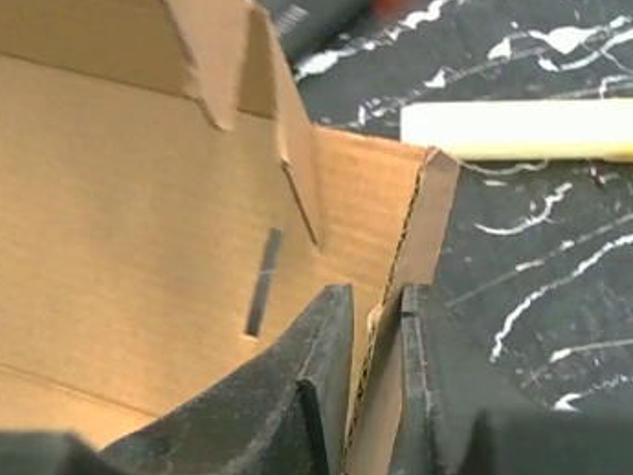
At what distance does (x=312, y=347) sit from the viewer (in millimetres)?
108

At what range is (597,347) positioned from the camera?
0.236 m

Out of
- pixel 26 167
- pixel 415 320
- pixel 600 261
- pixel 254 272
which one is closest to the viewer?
pixel 415 320

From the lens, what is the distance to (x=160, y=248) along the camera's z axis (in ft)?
0.725

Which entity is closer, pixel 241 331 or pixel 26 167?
pixel 241 331

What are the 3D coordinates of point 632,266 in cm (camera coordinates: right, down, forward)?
(10.5, 1.0, 25.4)

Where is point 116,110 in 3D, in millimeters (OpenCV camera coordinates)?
(-55, -35, 228)

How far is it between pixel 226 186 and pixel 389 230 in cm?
5.4

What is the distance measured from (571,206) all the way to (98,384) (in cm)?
16.2

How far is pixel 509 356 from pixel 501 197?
0.064 m

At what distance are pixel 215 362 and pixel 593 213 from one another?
140 mm

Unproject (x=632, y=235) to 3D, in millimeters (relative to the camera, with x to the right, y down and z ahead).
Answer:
(108, -1, 261)

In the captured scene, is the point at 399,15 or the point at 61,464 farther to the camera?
the point at 399,15

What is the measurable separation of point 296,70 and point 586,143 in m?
0.120

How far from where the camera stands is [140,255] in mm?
223

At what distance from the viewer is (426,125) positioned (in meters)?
0.285

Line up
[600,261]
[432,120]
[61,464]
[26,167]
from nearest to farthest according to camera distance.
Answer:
[61,464] → [26,167] → [600,261] → [432,120]

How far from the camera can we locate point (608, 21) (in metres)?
0.332

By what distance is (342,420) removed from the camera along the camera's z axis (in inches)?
5.00

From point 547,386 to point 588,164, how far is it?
93 mm

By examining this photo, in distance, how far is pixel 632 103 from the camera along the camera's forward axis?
0.278 metres

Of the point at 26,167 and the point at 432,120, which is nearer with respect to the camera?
the point at 26,167

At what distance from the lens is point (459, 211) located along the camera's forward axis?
27.3 cm
